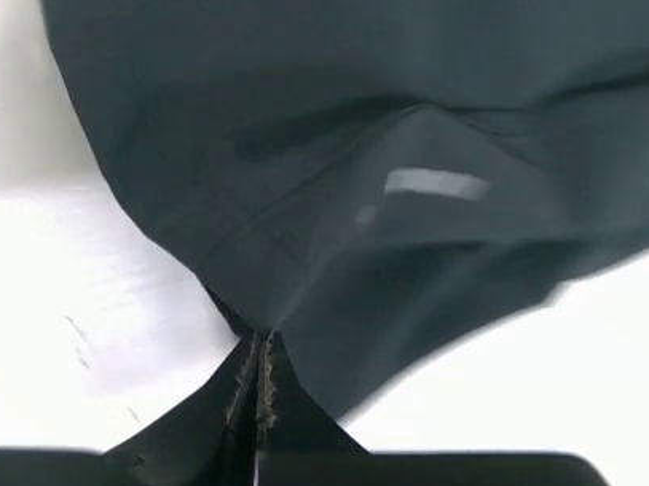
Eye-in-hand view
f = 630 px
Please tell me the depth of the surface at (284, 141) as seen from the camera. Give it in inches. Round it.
around 8 in
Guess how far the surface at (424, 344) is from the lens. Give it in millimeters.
around 248 mm
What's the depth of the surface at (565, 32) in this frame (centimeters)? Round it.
around 23 cm
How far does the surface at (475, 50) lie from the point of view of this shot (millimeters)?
around 218 mm
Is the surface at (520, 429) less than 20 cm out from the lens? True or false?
false
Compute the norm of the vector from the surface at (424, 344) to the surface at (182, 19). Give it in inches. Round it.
around 6 in
